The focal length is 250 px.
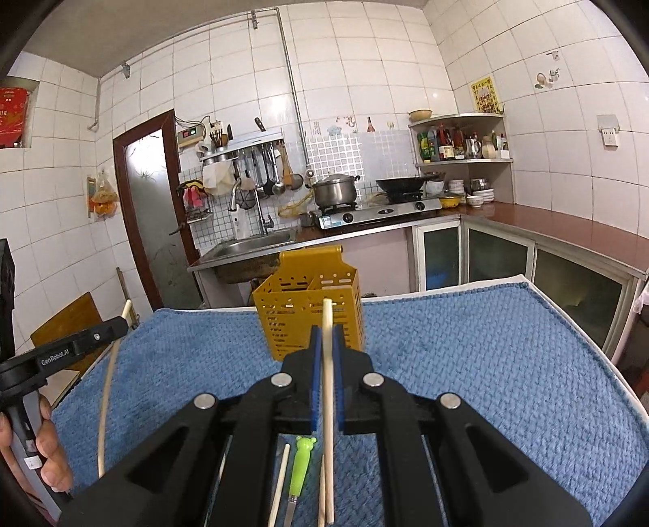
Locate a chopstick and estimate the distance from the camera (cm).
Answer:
(327, 320), 12.6 cm

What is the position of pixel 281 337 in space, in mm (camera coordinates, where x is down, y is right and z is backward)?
(113, -70, -382)

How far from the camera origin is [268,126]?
1525 mm

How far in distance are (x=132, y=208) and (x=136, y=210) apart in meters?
0.041

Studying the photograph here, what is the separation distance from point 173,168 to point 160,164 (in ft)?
0.503

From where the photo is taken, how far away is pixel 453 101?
159.0cm

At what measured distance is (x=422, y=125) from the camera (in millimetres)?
1529

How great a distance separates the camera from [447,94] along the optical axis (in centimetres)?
157.0

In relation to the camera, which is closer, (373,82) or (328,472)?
(328,472)

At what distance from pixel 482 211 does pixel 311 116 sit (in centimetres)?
129.6

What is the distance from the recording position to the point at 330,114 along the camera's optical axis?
61.10 inches

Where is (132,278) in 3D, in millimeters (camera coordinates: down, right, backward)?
(103, -1672, -1696)

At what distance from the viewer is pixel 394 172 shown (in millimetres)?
1732

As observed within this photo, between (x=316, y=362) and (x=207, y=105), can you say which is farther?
(x=207, y=105)

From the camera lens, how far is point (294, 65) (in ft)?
4.571

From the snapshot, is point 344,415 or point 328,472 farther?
point 328,472

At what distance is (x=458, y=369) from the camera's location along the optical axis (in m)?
0.300

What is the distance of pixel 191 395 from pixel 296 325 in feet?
0.715
